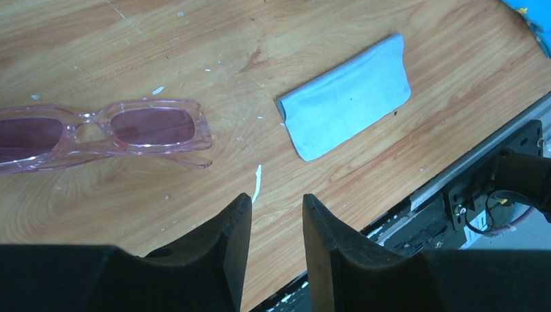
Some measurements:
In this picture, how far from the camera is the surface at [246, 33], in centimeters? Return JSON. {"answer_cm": 22.4}
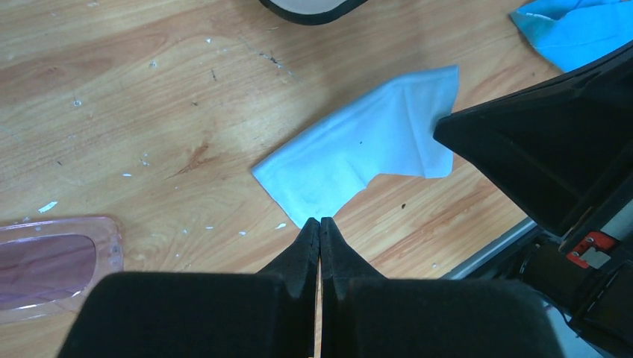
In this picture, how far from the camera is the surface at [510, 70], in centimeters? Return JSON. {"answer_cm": 26.7}
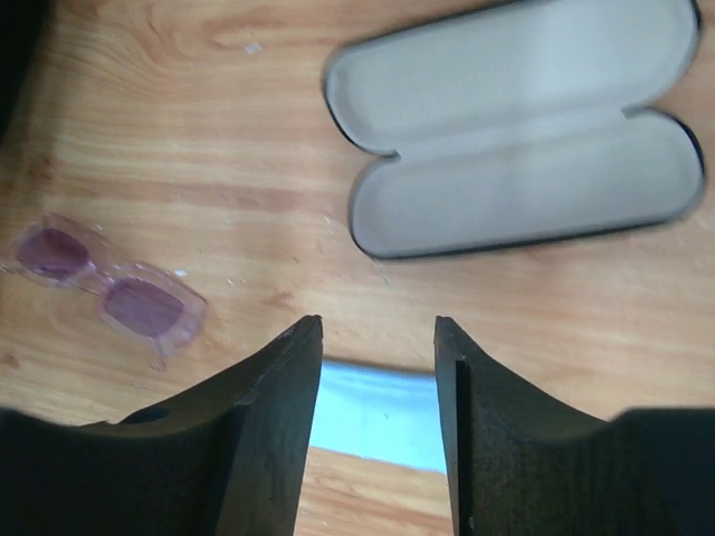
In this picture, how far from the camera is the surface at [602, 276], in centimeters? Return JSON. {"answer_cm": 23.9}
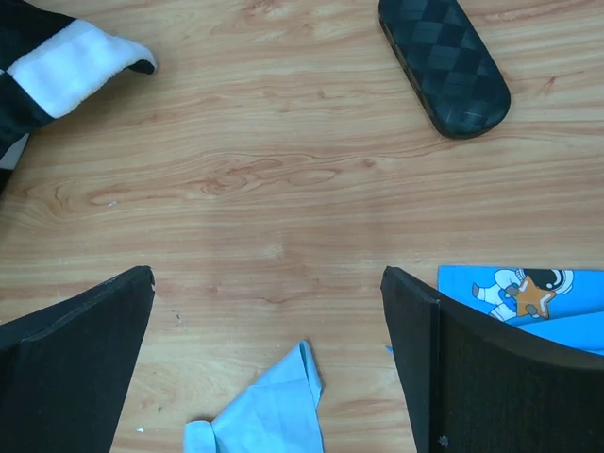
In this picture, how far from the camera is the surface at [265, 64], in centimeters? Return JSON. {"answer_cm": 40.7}
